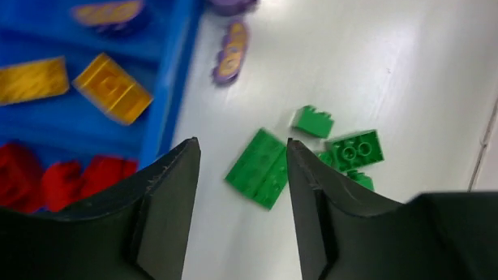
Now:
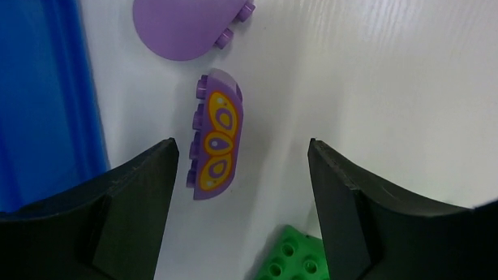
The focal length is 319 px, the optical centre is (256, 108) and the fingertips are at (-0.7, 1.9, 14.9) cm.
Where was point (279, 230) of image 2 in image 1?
[256, 132]
